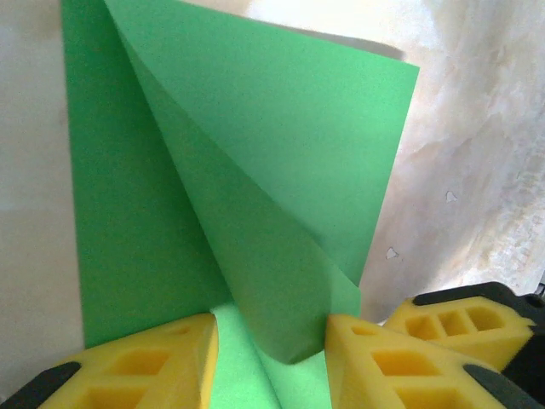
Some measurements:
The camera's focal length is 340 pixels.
the paper located at column 281, row 128 depth value (m):
0.085
spatial distance the spot at column 297, row 206 to the paper located at column 281, row 128 (m):
0.024
estimated 3D distance, the spot at column 329, row 313 to the spot at column 458, row 221 (m):
0.140
3D dist the spot at column 537, row 199 to the spot at column 427, row 145 (m):
0.255
